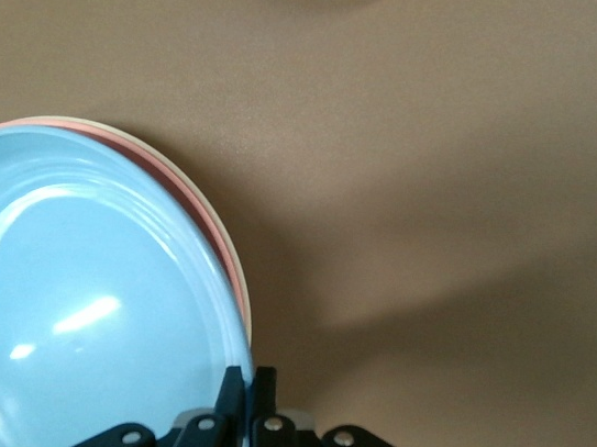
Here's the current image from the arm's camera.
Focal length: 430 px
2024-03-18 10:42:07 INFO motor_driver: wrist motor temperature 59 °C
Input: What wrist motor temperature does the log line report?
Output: 59 °C
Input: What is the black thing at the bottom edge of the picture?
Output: The gripper's jaws
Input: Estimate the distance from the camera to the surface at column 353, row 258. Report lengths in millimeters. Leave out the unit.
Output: 212
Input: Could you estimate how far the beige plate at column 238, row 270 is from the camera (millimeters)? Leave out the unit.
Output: 188
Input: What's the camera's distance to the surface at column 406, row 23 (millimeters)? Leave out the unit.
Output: 199
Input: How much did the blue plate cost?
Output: The photo doesn't show what the plate cost, so I can't tell.
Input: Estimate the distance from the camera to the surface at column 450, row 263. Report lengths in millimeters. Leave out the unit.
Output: 206
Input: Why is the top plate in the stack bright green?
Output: The top plate is actually light blue, not green.
